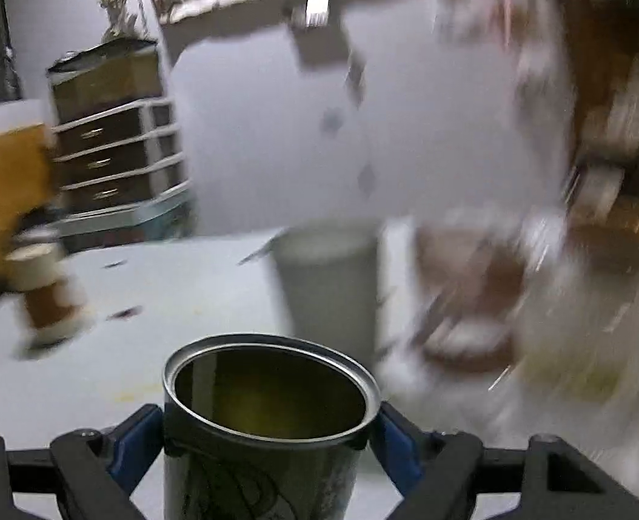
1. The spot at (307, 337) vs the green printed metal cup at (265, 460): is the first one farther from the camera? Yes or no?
yes
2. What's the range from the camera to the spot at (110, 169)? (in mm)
Close to 1137 millimeters.
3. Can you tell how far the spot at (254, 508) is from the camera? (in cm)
Depth: 10.3 centimeters.
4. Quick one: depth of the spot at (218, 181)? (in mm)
I'd estimate 1336 millimeters.
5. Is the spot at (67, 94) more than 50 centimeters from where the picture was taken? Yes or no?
yes
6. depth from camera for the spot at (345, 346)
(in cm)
27.9 centimeters or so.
